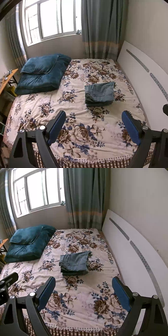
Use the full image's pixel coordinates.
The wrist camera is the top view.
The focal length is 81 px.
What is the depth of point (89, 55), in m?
1.651
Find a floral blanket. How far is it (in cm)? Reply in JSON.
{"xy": [79, 130], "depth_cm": 64.7}
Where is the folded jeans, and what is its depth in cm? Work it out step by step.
Position in the image: (99, 93)
Edge pixels: (85, 96), (113, 93)
Span in pixels = √((113 − 85)² + (96 − 93)²) = 28 px
Actual span ≈ 27.4 cm
Distance from the camera = focal length × actual span / span in pixels = 81 × 27.4 / 28 = 79.3 cm
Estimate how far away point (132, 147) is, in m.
0.512
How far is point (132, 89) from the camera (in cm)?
102.1
